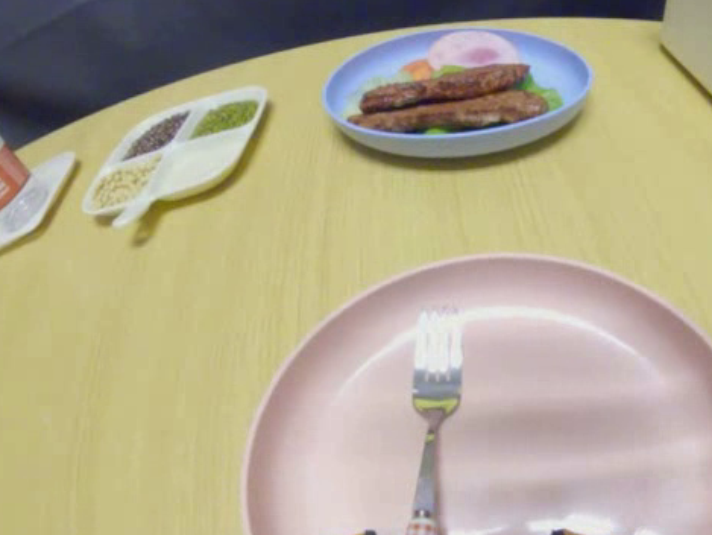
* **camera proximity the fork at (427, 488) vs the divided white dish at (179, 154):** fork
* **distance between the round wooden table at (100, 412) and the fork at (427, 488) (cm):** 20.1
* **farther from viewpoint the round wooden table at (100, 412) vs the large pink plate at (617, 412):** round wooden table
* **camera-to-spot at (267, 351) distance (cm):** 25.0
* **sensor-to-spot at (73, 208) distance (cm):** 43.4
